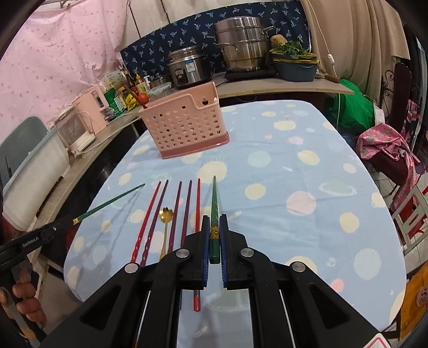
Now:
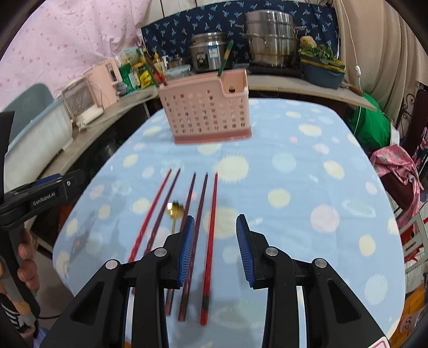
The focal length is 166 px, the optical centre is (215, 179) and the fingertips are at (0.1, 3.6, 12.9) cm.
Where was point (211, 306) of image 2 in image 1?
[202, 293]
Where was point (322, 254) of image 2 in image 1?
[301, 237]
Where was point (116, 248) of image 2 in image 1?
[119, 254]
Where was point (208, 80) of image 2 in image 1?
[181, 96]
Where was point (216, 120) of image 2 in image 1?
[194, 132]
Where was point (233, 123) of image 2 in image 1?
[210, 132]
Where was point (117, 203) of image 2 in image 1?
[116, 217]
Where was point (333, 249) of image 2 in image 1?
[313, 229]
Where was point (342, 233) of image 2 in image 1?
[320, 214]
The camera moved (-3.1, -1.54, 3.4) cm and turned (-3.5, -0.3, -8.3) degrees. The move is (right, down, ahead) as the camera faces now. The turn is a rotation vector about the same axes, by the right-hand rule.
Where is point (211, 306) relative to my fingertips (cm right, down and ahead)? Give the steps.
In image 1: (202, 293)
Lens distortion: too large to triangulate
Depth ≈ 15.0 cm
Right of the camera ≈ -0.5 cm
Down from the camera ≈ 14.6 cm
From the fingertips = (right, down, depth) − fingertips = (-0.5, 14.6, 15.0) − (0.1, 3.6, 12.9) = (-0.6, 11.0, 2.1) cm
Between the fingers? no
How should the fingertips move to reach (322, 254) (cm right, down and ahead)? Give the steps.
In image 1: (301, 237)
Lens distortion: too large to triangulate
Depth ≈ 16.4 cm
Right of the camera ≈ 13.7 cm
Down from the camera ≈ 9.6 cm
From the fingertips = (right, down, depth) − fingertips = (13.7, 9.6, 16.4) − (0.1, 3.6, 12.9) = (13.6, 6.0, 3.5) cm
Between the fingers? no
